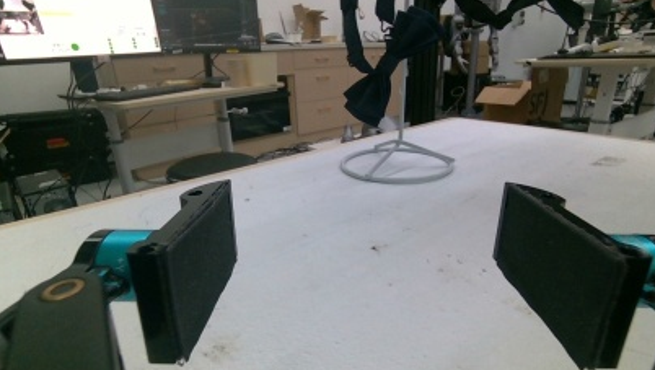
true distance point x=153, y=175 to point x=39, y=116 = 2.5 ft
sensor-to-point x=96, y=111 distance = 7.4 ft
camera depth of point x=616, y=124 = 5.6 ft
